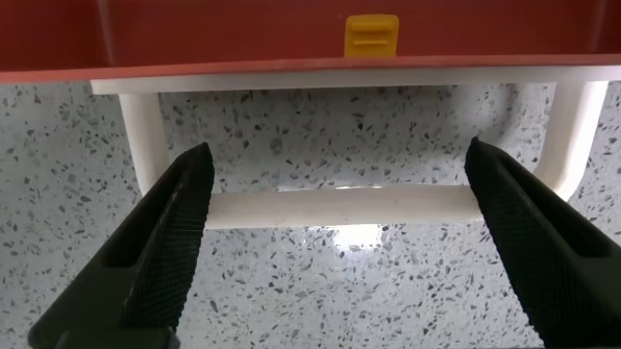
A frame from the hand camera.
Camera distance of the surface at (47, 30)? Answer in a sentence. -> The range from the camera to the surface at (47, 30) is 10.8 cm.
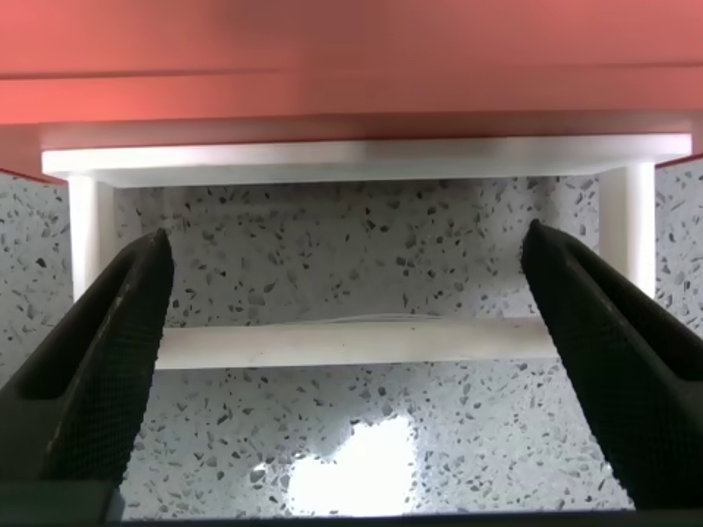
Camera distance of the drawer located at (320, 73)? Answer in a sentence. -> The range from the camera to the drawer located at (320, 73) is 8.7 cm.
